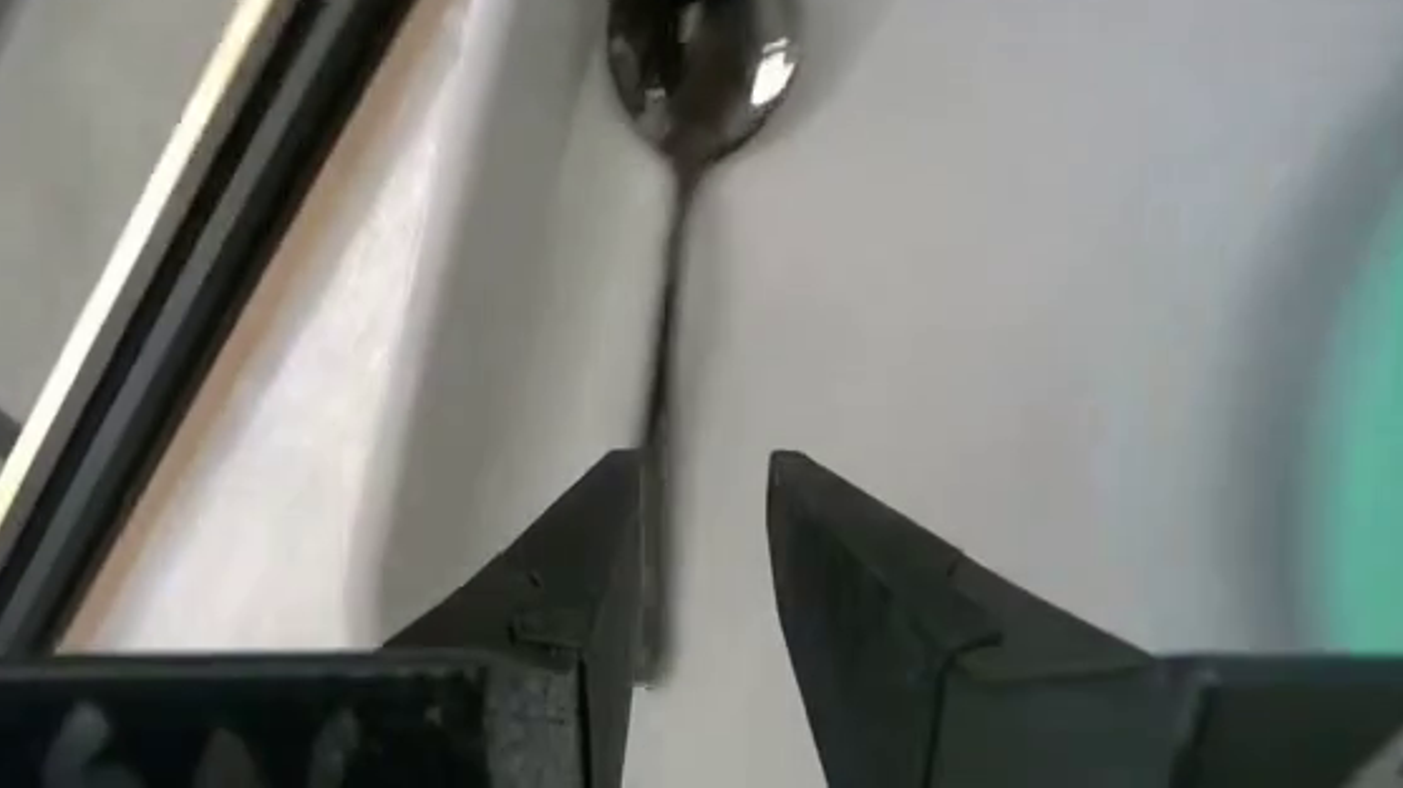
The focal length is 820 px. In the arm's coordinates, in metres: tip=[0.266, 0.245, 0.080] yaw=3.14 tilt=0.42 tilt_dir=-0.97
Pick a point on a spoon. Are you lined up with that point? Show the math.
Spoon: at (696, 33)
Where the gripper would land: (764, 423)
Gap right in the picture ≈ -0.012 m
Gap up in the picture ≈ 0.087 m
Picture right, in the arm's axes = (cos(yaw), sin(yaw)) = (cos(3.14), sin(3.14)) = (-1.000, 0.002)
Picture up, in the arm's axes = (-sin(yaw), cos(yaw)) = (-0.002, -1.000)
Move = gap right × picture right + gap up × picture up = -0.012 × (-1.000, 0.002) + 0.087 × (-0.002, -1.000) = (0.012, -0.087) m
New position = tip + move = (0.266, 0.245) + (0.012, -0.087) = (0.278, 0.158) m
Distance to move = √(0.012² + (-0.087)²) = 0.088 m
Lined up (within 0.02 m)? 0.088 ≥ 0.02, so no
